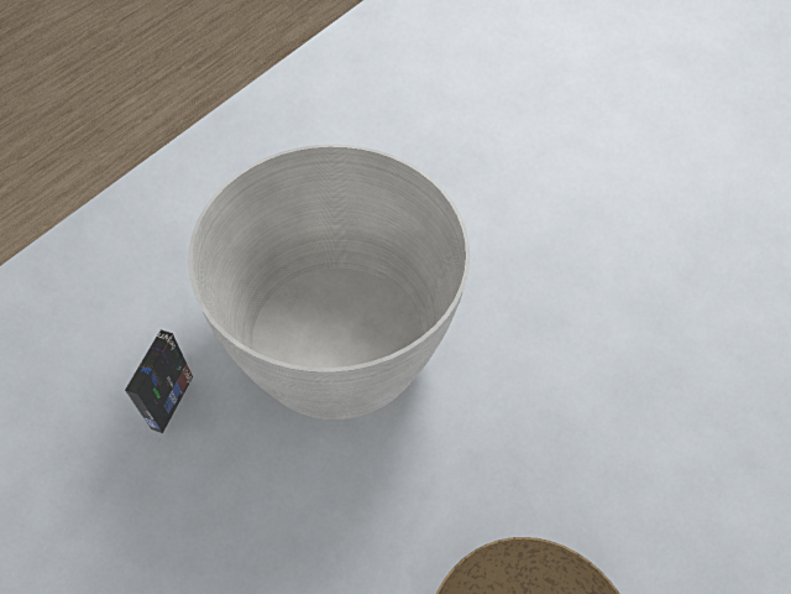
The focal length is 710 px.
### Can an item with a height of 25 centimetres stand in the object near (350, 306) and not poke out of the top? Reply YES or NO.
NO

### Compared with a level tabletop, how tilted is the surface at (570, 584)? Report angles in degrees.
47

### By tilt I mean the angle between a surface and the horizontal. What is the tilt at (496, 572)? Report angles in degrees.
43

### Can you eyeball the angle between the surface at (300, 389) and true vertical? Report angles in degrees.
7

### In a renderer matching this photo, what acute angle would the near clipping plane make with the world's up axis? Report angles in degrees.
57

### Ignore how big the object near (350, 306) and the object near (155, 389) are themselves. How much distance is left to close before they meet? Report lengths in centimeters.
3

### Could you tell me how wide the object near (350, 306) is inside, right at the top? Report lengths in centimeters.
17

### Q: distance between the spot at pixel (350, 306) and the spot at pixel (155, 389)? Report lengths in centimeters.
16

